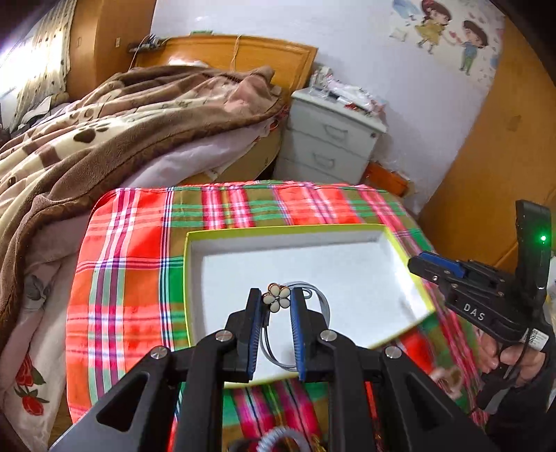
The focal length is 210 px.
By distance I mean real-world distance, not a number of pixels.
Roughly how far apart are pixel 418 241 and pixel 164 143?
555 millimetres

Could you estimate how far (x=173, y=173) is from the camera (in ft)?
1.349

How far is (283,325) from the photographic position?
0.197 metres

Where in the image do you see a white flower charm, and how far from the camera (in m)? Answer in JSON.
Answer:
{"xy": [277, 302], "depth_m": 0.117}

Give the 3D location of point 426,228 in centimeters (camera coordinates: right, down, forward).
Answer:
(97.5, -6.8, 112.1)

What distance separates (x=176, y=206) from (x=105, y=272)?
12.7 cm

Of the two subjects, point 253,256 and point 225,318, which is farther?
point 253,256

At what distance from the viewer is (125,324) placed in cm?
15.5

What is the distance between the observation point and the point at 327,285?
23.9 centimetres

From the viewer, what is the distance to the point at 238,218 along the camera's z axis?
27.7 centimetres

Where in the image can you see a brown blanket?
(104, 132)

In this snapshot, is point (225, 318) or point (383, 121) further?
point (383, 121)

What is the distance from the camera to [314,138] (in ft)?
2.639

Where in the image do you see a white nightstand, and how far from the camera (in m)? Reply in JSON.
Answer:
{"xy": [330, 139], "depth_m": 0.787}

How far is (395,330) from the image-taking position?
0.704 feet

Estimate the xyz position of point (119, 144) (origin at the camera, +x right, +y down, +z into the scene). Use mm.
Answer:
(-315, -191, 316)

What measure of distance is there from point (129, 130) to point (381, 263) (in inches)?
21.16

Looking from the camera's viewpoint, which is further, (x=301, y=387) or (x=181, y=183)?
(x=181, y=183)

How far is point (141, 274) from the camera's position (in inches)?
7.56

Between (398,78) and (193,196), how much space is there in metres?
1.291
